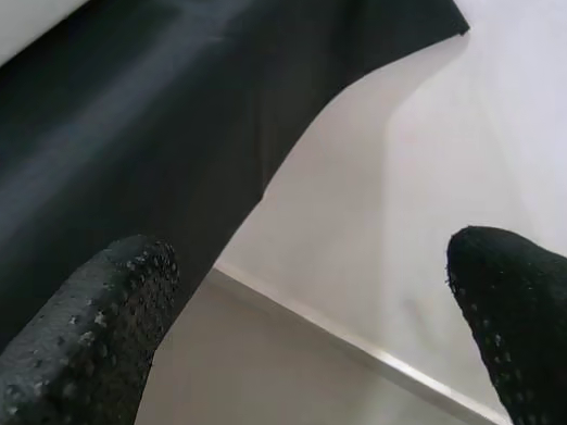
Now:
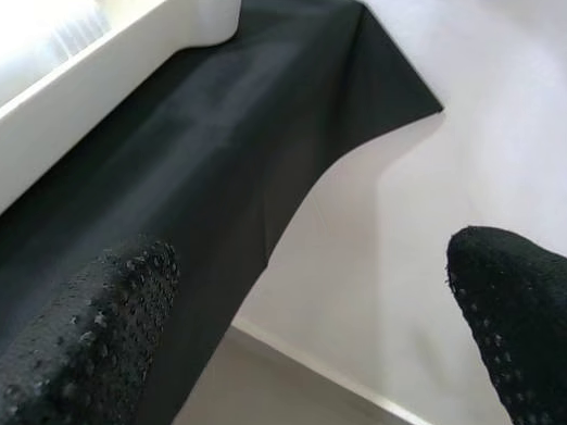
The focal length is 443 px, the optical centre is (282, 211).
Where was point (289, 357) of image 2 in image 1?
[284, 307]
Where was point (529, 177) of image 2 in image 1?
[558, 109]
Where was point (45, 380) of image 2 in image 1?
on the gripper
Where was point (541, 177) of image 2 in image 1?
out of view
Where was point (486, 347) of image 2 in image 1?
on the gripper
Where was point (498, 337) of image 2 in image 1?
on the gripper
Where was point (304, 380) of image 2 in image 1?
[299, 331]
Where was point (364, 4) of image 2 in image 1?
out of view
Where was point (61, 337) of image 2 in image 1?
on the gripper
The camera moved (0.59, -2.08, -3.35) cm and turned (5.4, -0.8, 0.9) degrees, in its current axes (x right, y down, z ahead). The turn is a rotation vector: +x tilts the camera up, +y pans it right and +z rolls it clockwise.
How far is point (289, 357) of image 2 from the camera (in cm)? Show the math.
In image 1: (284, 307)
Lens distortion: small
Corrected for the turn = (284, 307) rotated by (-5.4, 0.8, -0.9) degrees = (292, 352)
Disparity in y = 352 - 357 = -5 px, too small to triangulate
Depth ~ 84.3 cm
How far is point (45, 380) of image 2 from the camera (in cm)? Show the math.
In image 1: it moves with the camera, so can't triangulate
Depth ~ 5.5 cm
